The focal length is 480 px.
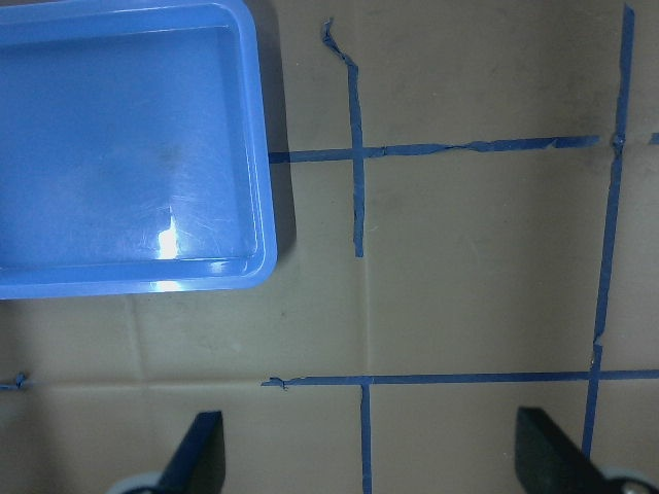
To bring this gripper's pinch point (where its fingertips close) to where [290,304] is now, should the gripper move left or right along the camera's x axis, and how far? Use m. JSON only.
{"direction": "left", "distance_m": 0.057}

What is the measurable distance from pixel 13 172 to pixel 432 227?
41.6cm

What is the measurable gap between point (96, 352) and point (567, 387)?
505mm

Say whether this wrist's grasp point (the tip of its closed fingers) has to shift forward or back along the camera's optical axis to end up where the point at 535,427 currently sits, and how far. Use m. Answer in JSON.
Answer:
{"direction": "back", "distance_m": 0.029}

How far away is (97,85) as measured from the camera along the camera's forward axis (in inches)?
17.39

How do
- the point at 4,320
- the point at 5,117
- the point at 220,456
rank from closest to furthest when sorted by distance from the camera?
the point at 220,456
the point at 5,117
the point at 4,320

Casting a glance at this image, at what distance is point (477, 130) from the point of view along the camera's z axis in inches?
17.11

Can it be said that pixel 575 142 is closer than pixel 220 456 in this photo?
No

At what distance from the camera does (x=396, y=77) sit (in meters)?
0.426

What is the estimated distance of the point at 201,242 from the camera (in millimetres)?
476

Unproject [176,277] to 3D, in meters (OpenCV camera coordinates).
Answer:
(-0.155, 0.033, 0.463)

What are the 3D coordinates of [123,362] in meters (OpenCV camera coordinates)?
(-0.232, 0.130, 0.518)

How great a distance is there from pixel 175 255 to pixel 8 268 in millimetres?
181

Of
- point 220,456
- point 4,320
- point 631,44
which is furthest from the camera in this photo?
point 4,320

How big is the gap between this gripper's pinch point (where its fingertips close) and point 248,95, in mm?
321

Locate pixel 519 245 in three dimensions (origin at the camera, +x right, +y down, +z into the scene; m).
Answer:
(0.178, 0.002, 0.461)

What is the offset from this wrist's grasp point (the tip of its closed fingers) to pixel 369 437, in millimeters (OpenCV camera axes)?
(26, 155, 366)

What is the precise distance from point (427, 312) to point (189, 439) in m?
0.383

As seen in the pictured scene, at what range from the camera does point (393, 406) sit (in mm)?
514

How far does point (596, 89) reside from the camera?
420mm

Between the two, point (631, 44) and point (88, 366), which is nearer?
point (631, 44)

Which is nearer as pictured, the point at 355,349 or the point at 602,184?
the point at 602,184

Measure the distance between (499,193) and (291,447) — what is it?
354 mm

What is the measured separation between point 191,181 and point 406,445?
0.363m

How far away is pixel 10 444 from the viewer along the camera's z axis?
1.823ft

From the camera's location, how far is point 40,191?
1.548ft

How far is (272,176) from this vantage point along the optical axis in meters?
0.456
